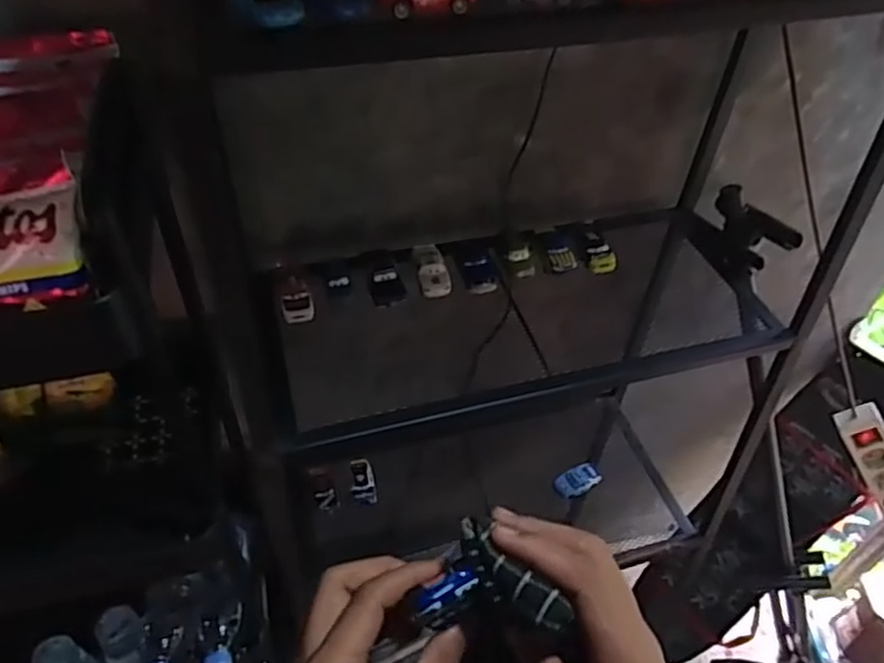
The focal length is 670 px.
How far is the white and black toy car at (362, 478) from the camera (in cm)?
99.1
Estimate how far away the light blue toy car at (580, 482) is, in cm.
100.5
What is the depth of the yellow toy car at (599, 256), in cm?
78.5
